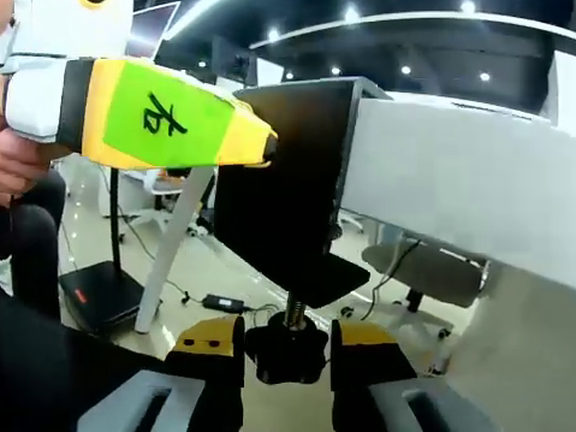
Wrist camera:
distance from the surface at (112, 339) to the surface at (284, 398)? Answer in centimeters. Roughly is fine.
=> 63 cm
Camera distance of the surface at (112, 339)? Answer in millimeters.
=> 682 mm
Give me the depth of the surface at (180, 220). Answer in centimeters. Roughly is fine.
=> 70 cm
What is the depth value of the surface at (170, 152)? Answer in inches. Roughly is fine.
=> 2 in
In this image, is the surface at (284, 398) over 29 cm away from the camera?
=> Yes
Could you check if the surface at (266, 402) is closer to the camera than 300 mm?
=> No
